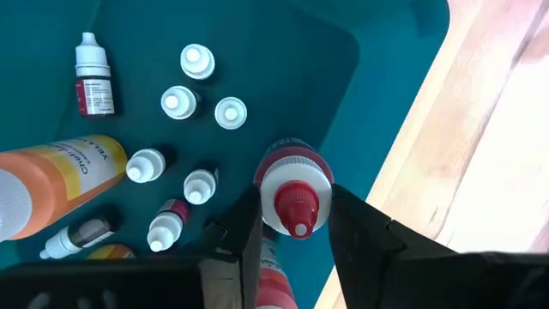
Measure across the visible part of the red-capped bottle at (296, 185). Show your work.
Actual size ≈ 3.7 cm
Edge pixels: (273, 228), (315, 151)
Size in the image = √((315 − 273)² + (228 − 151)²) = 88 px
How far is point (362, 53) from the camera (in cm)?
19.1
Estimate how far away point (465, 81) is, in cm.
20.9
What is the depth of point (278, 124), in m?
0.193
